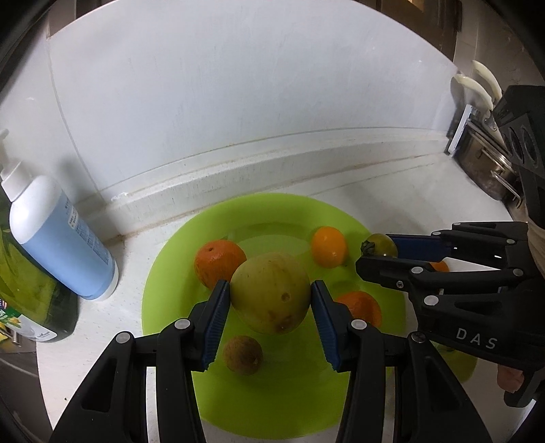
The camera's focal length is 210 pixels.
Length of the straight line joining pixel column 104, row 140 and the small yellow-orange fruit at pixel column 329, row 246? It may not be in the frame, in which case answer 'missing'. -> 22.7cm.
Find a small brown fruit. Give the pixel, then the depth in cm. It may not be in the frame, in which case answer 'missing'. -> column 243, row 354, 11.5cm
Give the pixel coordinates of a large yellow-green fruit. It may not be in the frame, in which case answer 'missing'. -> column 271, row 298
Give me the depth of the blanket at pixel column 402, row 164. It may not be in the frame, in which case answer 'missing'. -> missing
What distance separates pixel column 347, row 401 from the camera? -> 4.3cm.
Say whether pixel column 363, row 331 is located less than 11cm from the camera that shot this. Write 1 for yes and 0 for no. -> 1
